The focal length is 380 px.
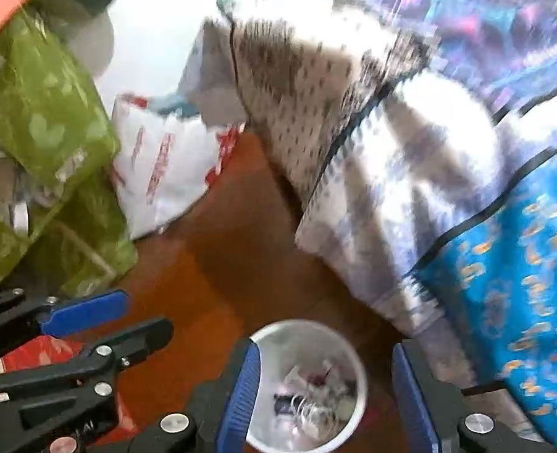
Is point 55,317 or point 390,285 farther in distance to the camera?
point 390,285

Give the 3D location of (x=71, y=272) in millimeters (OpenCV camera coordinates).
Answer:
(-451, 89, 739)

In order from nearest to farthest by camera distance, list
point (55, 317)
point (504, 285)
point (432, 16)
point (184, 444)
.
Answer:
point (184, 444) → point (55, 317) → point (504, 285) → point (432, 16)

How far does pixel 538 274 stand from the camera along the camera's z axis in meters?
0.20

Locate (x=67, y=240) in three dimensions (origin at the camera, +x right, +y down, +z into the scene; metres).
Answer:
(-0.431, 0.020, 0.690)

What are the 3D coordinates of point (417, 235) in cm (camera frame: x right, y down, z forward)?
(10.5, 0.6, 27.7)

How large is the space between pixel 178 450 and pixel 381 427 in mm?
584

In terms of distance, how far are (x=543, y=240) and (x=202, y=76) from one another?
0.43 meters

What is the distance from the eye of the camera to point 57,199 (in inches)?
21.31

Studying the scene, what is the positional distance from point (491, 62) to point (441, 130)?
0.10 m

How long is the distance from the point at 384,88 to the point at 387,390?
505 mm

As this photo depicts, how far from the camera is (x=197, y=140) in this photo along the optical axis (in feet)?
2.67

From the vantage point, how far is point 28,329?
15.8cm

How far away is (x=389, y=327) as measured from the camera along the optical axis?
63.1cm

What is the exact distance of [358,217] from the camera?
0.971 feet

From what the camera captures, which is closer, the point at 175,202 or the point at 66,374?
the point at 66,374

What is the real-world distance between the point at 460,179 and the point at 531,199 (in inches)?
2.06

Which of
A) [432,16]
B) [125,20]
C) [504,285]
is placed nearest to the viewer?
[504,285]

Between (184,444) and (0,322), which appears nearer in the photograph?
(184,444)

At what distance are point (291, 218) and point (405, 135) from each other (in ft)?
1.81

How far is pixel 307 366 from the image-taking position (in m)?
0.61

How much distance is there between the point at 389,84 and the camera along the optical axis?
24.6cm

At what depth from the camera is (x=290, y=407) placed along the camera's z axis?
0.57m
